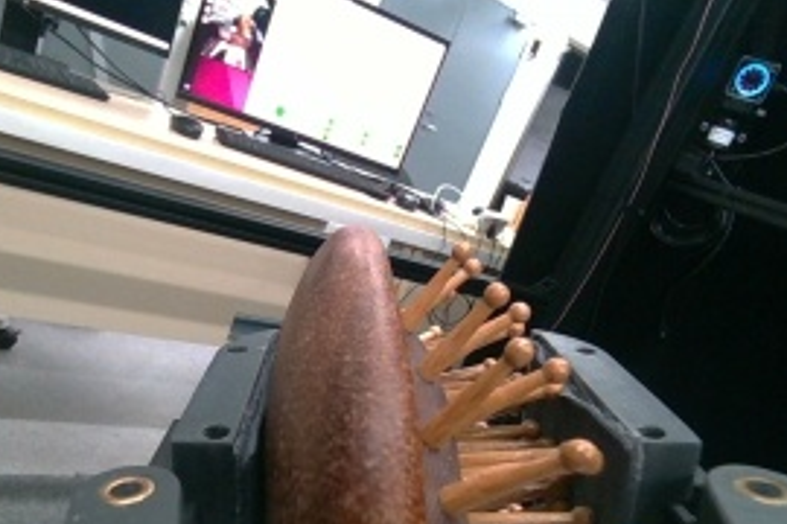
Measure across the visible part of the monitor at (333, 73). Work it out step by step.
Physical size ≈ 59.9 cm
Edges: (196, 32), (424, 101)
Size in pixels = √((424 − 196)² + (101 − 32)²) = 238 px
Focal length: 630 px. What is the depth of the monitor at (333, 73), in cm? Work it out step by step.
Depth = focal length × physical size ÷ size in pixels = 630 × 59.9 ÷ 238 = 158.6 cm
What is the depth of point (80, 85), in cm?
129.0
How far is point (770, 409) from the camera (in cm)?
117.1
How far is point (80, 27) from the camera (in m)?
1.40
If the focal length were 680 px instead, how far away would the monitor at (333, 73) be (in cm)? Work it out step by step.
Depth = focal length × physical size ÷ size in pixels = 680 × 59.9 ÷ 238 = 171.1 cm
